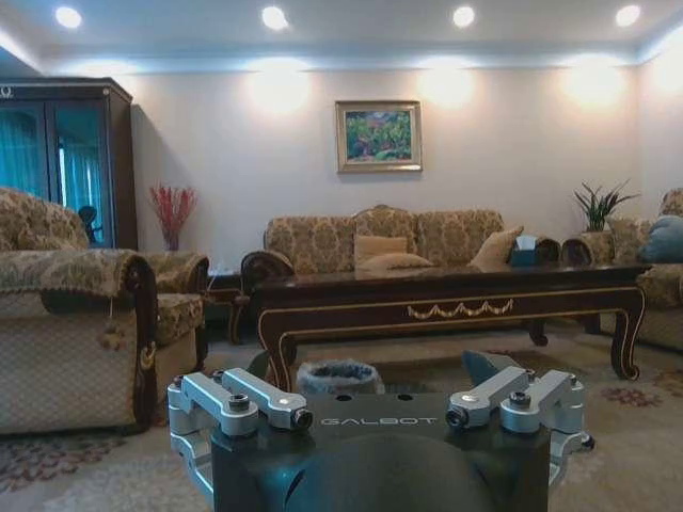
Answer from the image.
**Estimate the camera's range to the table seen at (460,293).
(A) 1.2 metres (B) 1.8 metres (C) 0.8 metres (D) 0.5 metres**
(B) 1.8 metres

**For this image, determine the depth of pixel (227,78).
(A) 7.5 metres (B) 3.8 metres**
(B) 3.8 metres

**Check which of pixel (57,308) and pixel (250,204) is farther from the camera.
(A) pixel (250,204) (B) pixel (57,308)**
(A) pixel (250,204)

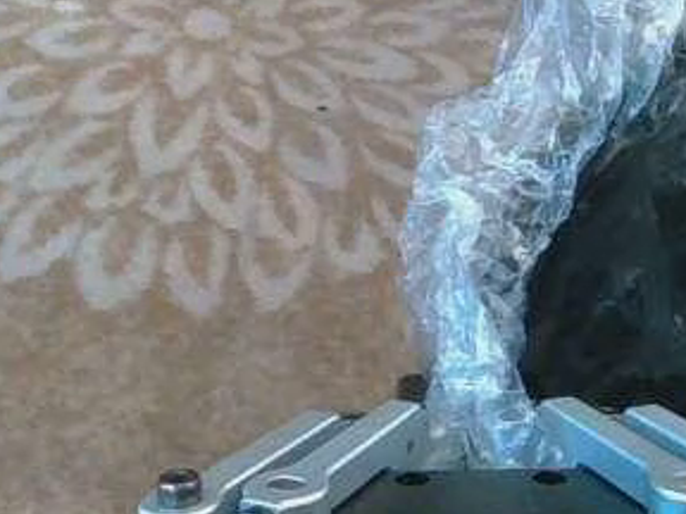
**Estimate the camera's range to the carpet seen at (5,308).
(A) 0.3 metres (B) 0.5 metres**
(B) 0.5 metres

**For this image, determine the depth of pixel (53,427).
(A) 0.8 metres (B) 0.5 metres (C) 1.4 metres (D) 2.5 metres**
(B) 0.5 metres

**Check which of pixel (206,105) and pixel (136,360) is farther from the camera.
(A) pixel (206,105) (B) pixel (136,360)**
(A) pixel (206,105)

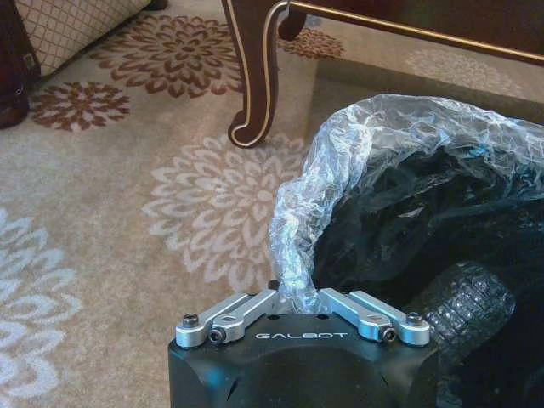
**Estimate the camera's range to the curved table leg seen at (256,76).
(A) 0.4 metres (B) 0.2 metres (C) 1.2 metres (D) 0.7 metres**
(D) 0.7 metres

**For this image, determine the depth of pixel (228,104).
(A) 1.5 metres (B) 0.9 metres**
(B) 0.9 metres

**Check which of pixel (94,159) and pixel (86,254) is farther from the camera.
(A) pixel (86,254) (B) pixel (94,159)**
(B) pixel (94,159)

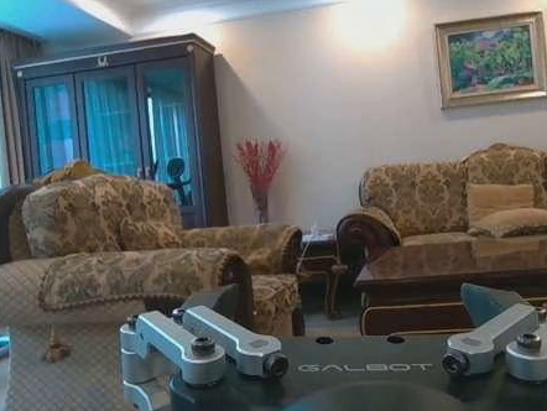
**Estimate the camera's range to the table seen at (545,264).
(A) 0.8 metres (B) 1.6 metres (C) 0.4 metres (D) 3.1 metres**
(B) 1.6 metres

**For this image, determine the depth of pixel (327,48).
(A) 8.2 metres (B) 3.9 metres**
(B) 3.9 metres

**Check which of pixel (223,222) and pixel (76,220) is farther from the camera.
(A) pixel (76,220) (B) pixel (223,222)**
(B) pixel (223,222)

